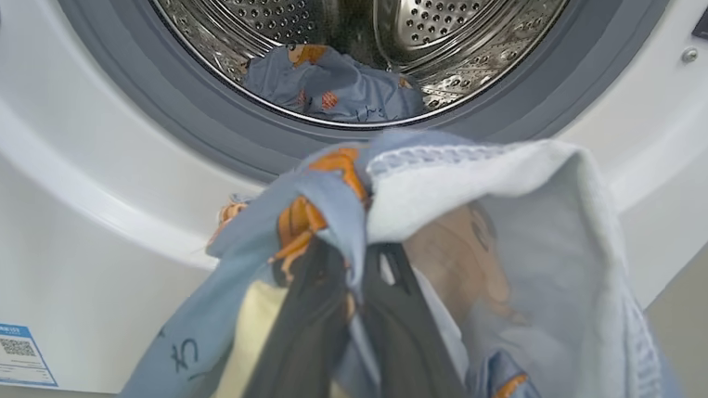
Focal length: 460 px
[request] Tell me how far into the scene the grey gasket located at x=118, y=35 sits, measured from the camera. Use mm. Tell me briefly.
[reply] Its depth is about 232 millimetres.
[request] Point x=608, y=30 — depth? Use mm. Tell me briefly.
[reply] 241 millimetres from the camera.
[request] From this vantage point, how far off is point x=341, y=99? Use mm. Tell me briefly.
[reply] 449 millimetres.
[request] From this vantage point, how far off is point x=510, y=122? Use mm. Tell me briefly.
[reply] Roughly 287 millimetres.
[request] How far does the camera sit from point x=315, y=70? Use mm. Tell me briefly.
[reply] 486 millimetres or so.
